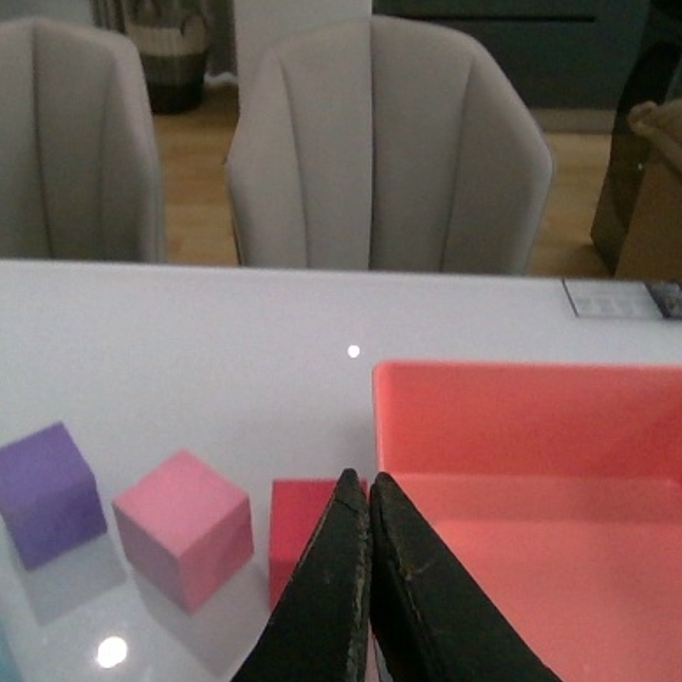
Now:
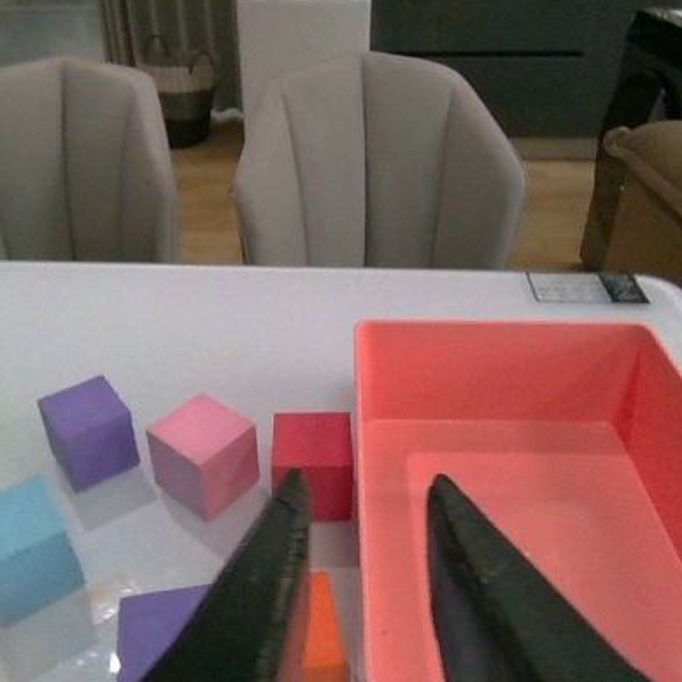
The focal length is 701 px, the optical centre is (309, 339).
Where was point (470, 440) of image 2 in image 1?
[509, 503]
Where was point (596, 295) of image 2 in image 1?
[645, 309]
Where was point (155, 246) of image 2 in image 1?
[137, 237]
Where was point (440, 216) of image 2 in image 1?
[458, 205]
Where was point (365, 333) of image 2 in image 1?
[387, 376]
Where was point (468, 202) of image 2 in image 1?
[490, 191]
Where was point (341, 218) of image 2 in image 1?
[346, 206]
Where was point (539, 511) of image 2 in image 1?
[598, 602]
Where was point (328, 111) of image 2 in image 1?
[334, 85]
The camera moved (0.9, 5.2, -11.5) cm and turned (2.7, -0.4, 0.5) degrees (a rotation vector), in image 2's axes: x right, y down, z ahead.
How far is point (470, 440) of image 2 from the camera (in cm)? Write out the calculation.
In image 1: (509, 503)
Lens distortion: small
Without the rotation = (509, 503) rotated by (-2.7, 0.4, -0.5) degrees = (518, 537)
Disparity in y = 537 − 440 = 97 px
Pixels from centre = 537 − 339 = 198 px
Depth = (focal length × move down − pixels from centre × move ahead) / disparity = (701 × 5.2 − 198 × (-11.5)) / 97 = (3645.2 − (-2277)) / 97 = 5922.2 / 97 = 61.1 cm
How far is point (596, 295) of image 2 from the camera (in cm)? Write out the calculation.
In image 1: (645, 309)
Lens distortion: small
Without the rotation = (645, 309) rotated by (-2.7, 0.4, -0.5) degrees = (651, 339)
Disparity in x = 651 − 596 = 55 px
Pixels from centre = 651 − 309 = 342 px
Depth = (focal length × move right − pixels from centre × move ahead) / disparity = (701 × 0.9 − 342 × (-11.5)) / 55 = (630.9 − (-3933)) / 55 = 4563.9 / 55 = 83.0 cm
